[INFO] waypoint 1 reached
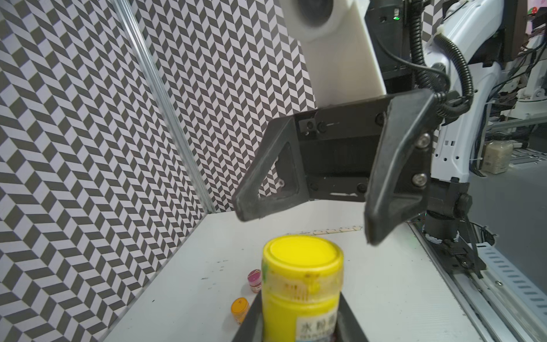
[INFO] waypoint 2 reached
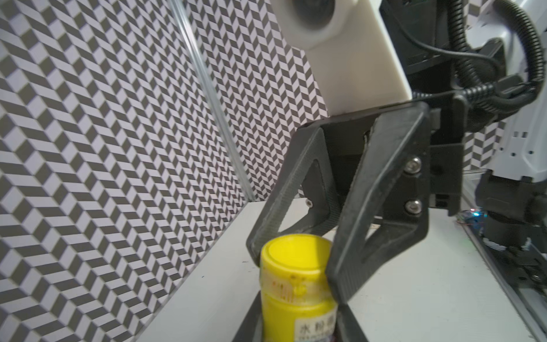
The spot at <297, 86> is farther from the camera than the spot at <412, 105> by 56.6 centimetres.
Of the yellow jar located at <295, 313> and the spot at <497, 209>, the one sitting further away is the spot at <497, 209>.
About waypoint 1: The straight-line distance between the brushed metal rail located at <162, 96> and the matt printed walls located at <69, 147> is 31.5 centimetres.
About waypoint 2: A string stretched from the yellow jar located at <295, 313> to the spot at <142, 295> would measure 55.8 centimetres.
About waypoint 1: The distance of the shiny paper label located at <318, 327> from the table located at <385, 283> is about 38.8 centimetres.
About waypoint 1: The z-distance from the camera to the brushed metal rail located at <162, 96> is 70.1 centimetres.
